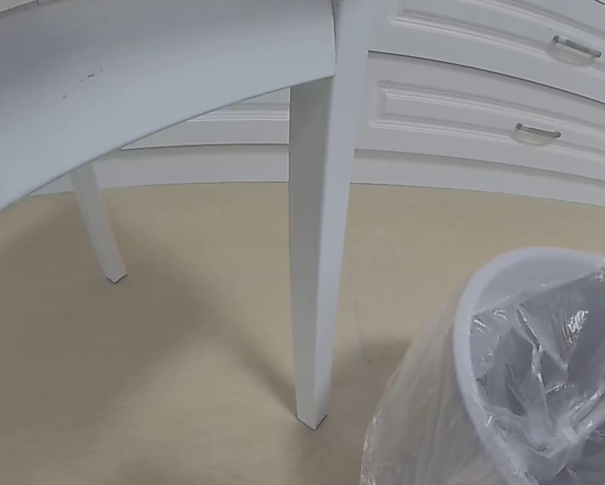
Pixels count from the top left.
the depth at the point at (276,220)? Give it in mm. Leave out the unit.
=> 669
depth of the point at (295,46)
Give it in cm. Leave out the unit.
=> 13.3
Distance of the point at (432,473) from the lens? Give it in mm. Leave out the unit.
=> 163
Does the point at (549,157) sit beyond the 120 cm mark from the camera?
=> no
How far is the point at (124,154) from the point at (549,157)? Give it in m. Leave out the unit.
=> 0.867
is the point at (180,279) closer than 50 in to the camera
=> yes
